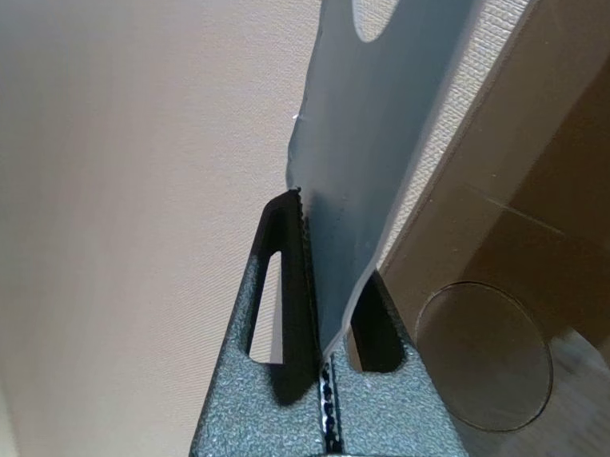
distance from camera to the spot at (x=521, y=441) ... 0.12 m.
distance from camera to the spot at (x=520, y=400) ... 0.12 m.
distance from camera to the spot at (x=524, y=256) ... 0.12 m.
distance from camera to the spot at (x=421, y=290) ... 0.14 m.
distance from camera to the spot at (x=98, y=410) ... 0.44 m.
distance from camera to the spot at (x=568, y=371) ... 0.11 m.
